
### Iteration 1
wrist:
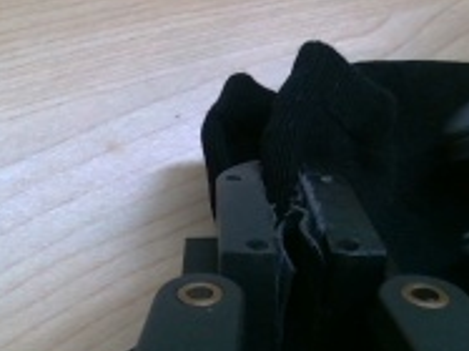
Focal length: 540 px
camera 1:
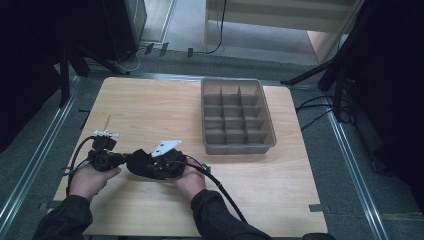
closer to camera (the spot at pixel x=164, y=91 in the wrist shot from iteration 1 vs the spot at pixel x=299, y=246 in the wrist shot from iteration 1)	The spot at pixel x=299, y=246 in the wrist shot from iteration 1
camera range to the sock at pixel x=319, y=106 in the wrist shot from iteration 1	10.3 cm

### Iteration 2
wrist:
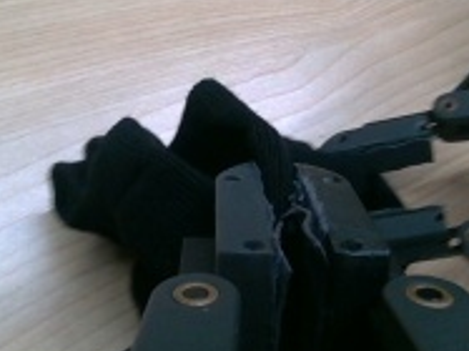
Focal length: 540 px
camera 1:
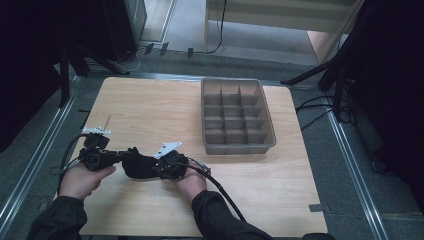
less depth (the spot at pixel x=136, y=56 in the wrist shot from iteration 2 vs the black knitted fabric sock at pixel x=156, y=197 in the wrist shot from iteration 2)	The black knitted fabric sock at pixel x=156, y=197 in the wrist shot from iteration 2

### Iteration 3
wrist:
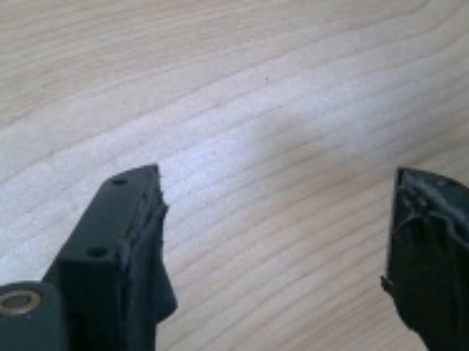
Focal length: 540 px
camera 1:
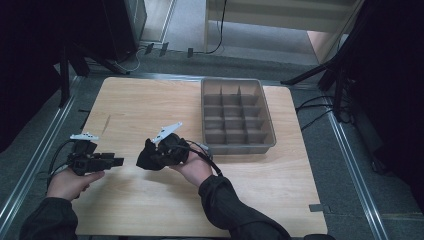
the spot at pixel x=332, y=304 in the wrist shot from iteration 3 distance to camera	16.1 cm
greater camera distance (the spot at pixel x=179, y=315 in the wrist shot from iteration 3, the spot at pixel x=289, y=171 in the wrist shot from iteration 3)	The spot at pixel x=289, y=171 in the wrist shot from iteration 3
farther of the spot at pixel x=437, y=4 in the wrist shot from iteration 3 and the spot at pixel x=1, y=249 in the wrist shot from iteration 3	The spot at pixel x=437, y=4 in the wrist shot from iteration 3
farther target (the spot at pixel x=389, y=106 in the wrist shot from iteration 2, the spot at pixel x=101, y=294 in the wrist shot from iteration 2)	The spot at pixel x=389, y=106 in the wrist shot from iteration 2
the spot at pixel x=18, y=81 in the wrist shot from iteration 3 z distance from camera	15.3 cm
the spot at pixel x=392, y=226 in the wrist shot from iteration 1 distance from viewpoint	11.6 cm
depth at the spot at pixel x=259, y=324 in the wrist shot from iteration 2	7.9 cm
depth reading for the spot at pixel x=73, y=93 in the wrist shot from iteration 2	18.5 cm
